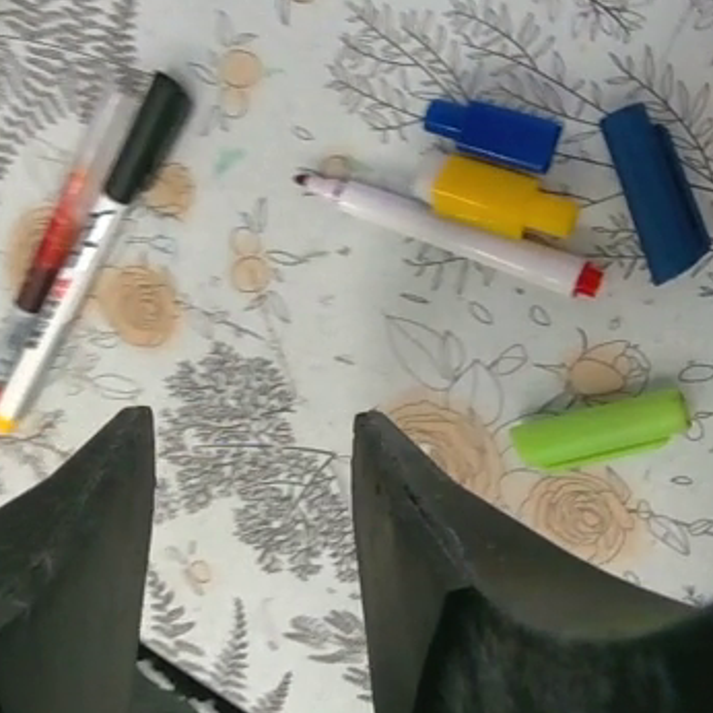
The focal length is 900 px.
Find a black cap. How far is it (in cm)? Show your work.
Pixel: (167, 106)
Edges: (123, 202), (177, 82)
Span in pixels = √((177 − 123)² + (202 − 82)²) = 132 px
Real span ≈ 4.1 cm
Depth = focal length × real span / span in pixels = 900 × 4.1 / 132 = 28.0 cm
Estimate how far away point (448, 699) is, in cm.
7.1
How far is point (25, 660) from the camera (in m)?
0.067
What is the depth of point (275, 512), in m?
0.279
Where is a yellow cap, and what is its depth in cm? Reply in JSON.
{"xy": [477, 194], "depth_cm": 22.1}
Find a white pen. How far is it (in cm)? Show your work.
Pixel: (536, 262)
Edges: (295, 178), (598, 285)
Span in pixels = √((598 − 295)² + (285 − 178)²) = 321 px
Real span ≈ 8.6 cm
Depth = focal length × real span / span in pixels = 900 × 8.6 / 321 = 24.1 cm
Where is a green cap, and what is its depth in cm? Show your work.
Pixel: (561, 442)
Edges: (518, 450), (689, 412)
Span in pixels = √((689 − 518)² + (450 − 412)²) = 175 px
Real span ≈ 4.1 cm
Depth = focal length × real span / span in pixels = 900 × 4.1 / 175 = 21.1 cm
